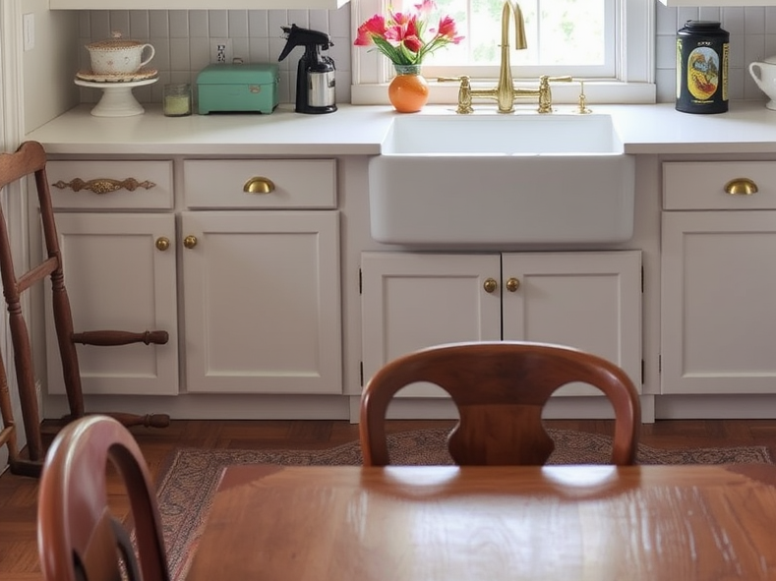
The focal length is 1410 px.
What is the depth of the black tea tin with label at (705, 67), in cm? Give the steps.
Edges: (702, 21), (702, 113)
True size ≈ 27.9 cm
Size in the image = 113 − 21 = 92 px
Distance = focal length × true size / size in the image = 1410 × 27.9 / 92 = 427.6 cm
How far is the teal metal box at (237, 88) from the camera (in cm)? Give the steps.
Edges: (195, 87), (278, 87)
True size ≈ 25.2 cm
Size in the image = 278 − 195 = 83 px
Distance = focal length × true size / size in the image = 1410 × 25.2 / 83 = 428.1 cm
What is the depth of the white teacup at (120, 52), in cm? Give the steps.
Edges: (89, 60), (154, 48)
True size ≈ 19.9 cm
Size in the image = √((154 − 89)² + (60 − 48)²) = 66 px
Distance = focal length × true size / size in the image = 1410 × 19.9 / 66 = 425.1 cm
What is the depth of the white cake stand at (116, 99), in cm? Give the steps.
Edges: (76, 79), (157, 80)
True size ≈ 24.6 cm
Size in the image = √((157 − 76)² + (80 − 79)²) = 81 px
Distance = focal length × true size / size in the image = 1410 × 24.6 / 81 = 428.2 cm
